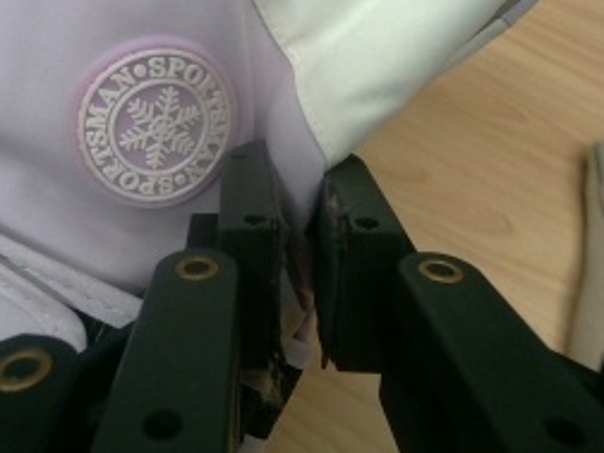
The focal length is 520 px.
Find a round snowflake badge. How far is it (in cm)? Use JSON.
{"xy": [154, 111], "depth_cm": 9.2}
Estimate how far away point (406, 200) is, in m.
0.235
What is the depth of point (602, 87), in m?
0.272
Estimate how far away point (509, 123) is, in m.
0.259
